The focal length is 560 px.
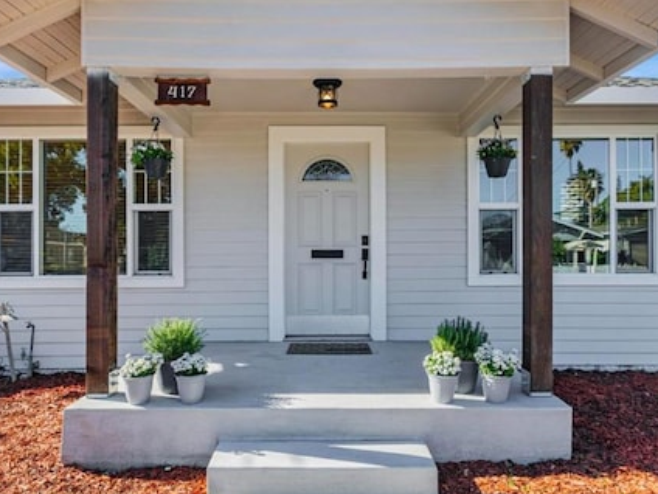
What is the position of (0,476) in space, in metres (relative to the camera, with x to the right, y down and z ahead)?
(-1.98, 1.37, 3.48)

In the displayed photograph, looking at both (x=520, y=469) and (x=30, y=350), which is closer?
(x=520, y=469)

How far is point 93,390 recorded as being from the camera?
3727 mm

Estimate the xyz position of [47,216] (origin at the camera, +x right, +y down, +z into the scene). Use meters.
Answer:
(-2.91, -0.32, 5.82)

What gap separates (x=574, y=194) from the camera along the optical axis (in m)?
5.89

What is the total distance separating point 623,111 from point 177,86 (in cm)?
451

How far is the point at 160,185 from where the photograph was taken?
5.78 m

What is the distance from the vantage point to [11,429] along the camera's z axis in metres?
4.22

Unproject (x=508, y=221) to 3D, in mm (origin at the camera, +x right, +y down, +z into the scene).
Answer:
(1875, -274, 5883)

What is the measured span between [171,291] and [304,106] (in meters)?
2.31

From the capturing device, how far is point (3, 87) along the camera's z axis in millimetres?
5435

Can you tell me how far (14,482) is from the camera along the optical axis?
3.39 meters

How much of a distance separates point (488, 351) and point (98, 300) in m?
2.57

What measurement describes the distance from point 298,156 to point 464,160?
5.67ft

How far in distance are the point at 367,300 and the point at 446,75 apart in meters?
2.74

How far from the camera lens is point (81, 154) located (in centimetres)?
584

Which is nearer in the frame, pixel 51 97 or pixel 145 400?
pixel 145 400

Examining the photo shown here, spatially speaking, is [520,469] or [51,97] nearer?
[520,469]

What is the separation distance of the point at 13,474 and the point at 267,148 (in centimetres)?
354

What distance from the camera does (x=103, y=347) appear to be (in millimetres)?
3709

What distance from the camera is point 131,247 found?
228 inches
